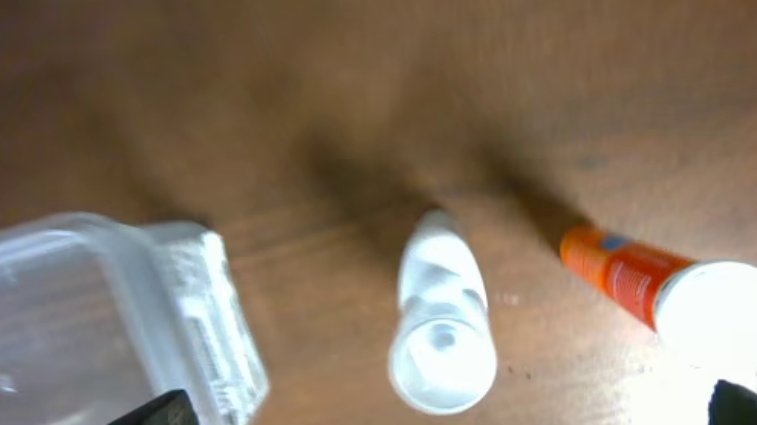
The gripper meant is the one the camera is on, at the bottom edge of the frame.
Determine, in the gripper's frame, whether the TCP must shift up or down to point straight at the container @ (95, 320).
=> Down.
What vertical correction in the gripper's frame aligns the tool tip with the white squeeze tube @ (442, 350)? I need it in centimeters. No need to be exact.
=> 3 centimeters down.
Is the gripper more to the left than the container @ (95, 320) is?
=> No.
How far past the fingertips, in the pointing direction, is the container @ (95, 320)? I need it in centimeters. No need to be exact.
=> Roughly 16 centimeters.
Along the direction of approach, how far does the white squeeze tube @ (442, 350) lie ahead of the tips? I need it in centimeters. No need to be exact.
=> Roughly 6 centimeters.
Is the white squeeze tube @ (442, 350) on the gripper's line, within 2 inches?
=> Yes.
